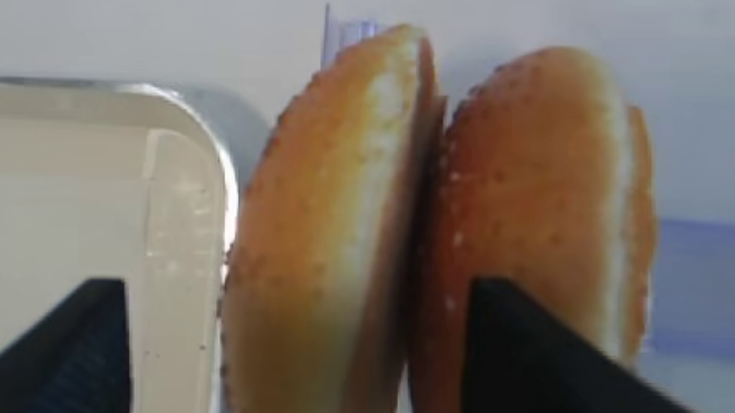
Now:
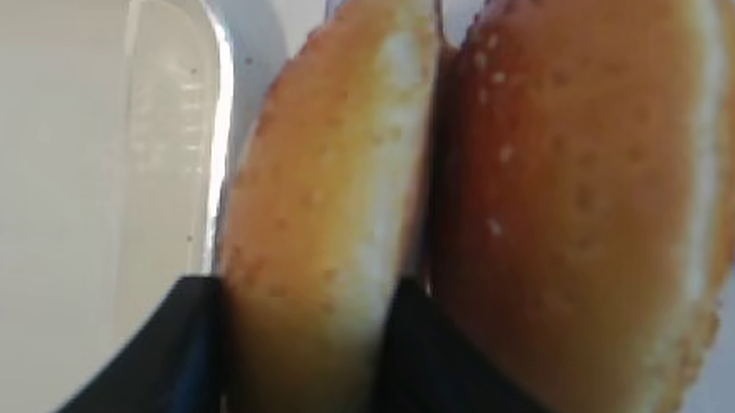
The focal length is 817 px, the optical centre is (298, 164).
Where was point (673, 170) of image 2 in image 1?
[595, 250]
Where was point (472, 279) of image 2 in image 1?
[442, 355]
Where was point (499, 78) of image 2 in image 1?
[455, 176]
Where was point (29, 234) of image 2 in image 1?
hidden
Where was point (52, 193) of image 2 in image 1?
hidden
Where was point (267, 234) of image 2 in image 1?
moved
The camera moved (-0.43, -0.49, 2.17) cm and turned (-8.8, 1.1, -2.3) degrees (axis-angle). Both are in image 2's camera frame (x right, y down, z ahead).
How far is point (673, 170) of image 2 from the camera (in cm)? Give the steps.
Match in image 1: (595, 250)
Lens distortion: small
Without the rotation = (595, 250) rotated by (8.8, -1.1, 2.3) degrees = (575, 135)
Shift in x = 575 - 673 = -98 px
Pixels from centre = 575 - 298 = 277 px
Depth = (focal length · move right - pixels from centre · move ahead) / shift = (817 · (-0.43) - 277 · 2.17) / (-98) = (-351.31 - 601.09) / (-98) = -952.4 / (-98) = 9.7 cm
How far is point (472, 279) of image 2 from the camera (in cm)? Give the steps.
Match in image 1: (442, 355)
Lens distortion: small
Without the rotation = (442, 355) rotated by (8.8, -1.1, 2.3) degrees = (418, 231)
Shift in x = 418 - 472 = -54 px
Pixels from centre = 418 - 298 = 120 px
Depth = (focal length · move right - pixels from centre · move ahead) / shift = (817 · (-0.43) - 120 · 2.17) / (-54) = (-351.31 - 260.4) / (-54) = -611.71 / (-54) = 11.3 cm
